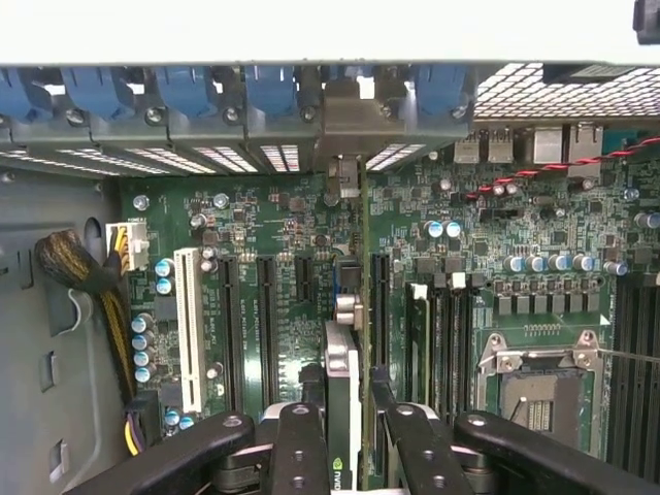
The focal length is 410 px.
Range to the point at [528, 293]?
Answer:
23.1 centimeters or so.
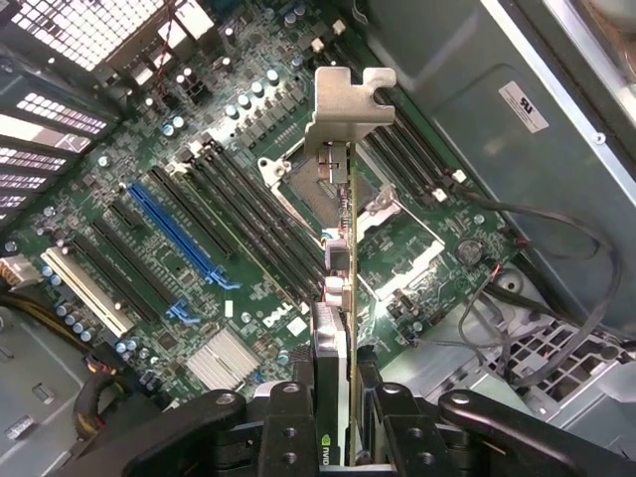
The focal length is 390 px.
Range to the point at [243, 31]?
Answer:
29.8 centimeters or so.
